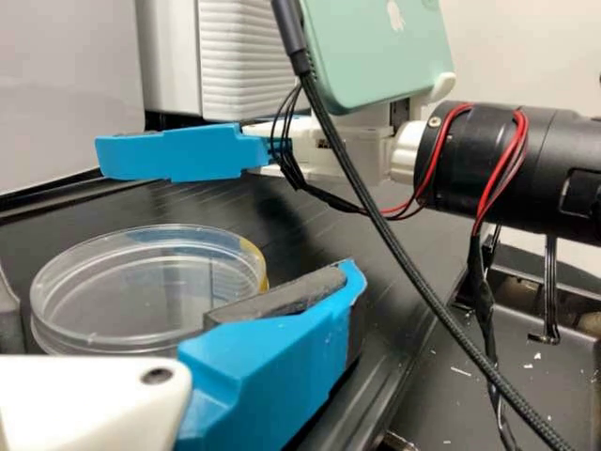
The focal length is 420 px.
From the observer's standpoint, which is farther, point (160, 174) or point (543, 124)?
point (160, 174)

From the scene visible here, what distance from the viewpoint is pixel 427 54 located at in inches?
9.56

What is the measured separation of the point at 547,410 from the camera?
358 millimetres

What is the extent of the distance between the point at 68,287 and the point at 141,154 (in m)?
0.111

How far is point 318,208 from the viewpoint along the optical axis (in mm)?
336

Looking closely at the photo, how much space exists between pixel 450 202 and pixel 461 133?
0.108 ft

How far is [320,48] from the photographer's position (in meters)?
0.150

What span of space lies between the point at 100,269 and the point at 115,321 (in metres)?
0.041

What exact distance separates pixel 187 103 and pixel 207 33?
76 millimetres

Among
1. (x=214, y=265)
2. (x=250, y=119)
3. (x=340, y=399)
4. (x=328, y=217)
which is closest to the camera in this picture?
(x=340, y=399)

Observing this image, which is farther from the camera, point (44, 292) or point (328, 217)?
point (328, 217)

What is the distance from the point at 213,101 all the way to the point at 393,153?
0.908 feet

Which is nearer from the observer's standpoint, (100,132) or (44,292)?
(44,292)

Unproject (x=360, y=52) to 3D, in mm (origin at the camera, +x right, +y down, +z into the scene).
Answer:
(26, -70, 175)

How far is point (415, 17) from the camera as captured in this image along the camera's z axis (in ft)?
0.773

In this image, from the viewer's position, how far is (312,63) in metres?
0.151

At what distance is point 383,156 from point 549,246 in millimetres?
127

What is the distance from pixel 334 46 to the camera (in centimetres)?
15.8

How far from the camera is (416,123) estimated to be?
9.00 inches

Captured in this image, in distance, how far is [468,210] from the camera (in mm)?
205

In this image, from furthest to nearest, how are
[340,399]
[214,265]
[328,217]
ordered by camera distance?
[328,217], [214,265], [340,399]

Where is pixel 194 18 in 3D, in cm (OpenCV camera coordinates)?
(-10.2, -20.2, 42.2)

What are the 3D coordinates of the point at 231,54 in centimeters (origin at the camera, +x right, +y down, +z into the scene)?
(-6.6, -16.9, 42.6)
